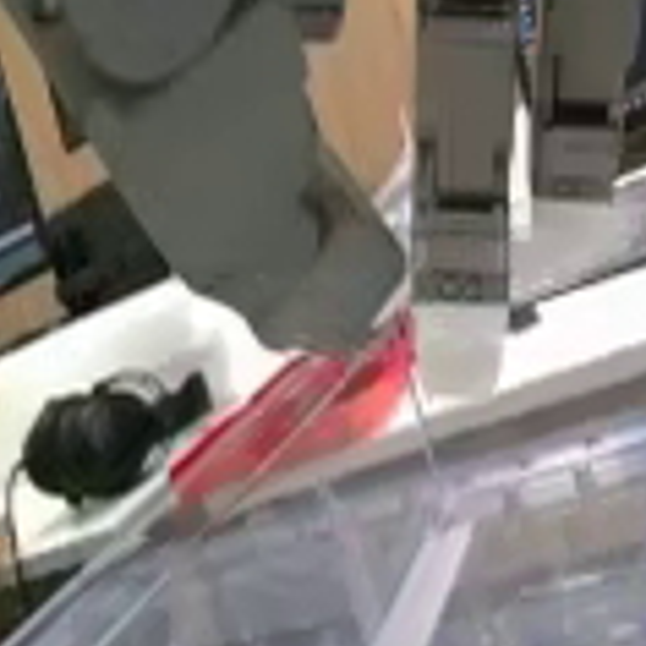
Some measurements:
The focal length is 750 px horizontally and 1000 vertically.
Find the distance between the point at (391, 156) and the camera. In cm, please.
About 280.8cm

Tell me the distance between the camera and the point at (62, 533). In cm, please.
About 80.8cm

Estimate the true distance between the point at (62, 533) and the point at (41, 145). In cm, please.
About 311.9cm

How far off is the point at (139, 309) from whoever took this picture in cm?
About 102.4cm

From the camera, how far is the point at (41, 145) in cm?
About 364.9cm

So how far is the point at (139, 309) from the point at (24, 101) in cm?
About 294.5cm

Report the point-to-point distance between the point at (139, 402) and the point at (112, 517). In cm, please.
About 11.2cm

